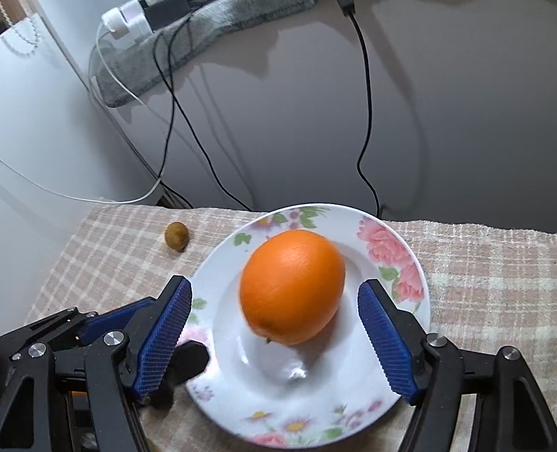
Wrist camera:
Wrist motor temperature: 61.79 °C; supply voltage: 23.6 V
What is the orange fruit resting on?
It is resting on a white plate with a floral pattern.
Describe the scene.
A round orange fruit sits on a white plate decorated with flowers, on a beige woven tablecloth. A small brown round object lies on the cloth nearby, and black and white cables hang in front of a grey wall. Black gripper parts with blue pads reach in from the lower edge.
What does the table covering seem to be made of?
It seems to be made of woven fabric.
Would the orange at pixel column 292, row 286 be more than 0.2 meters from the camera in this shot? Reply YES or NO.
NO
Is the flowered plate at pixel column 363, row 397 less than 0.22 meters out from the lens? Reply YES or NO.
YES
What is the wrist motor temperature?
61.79 °C
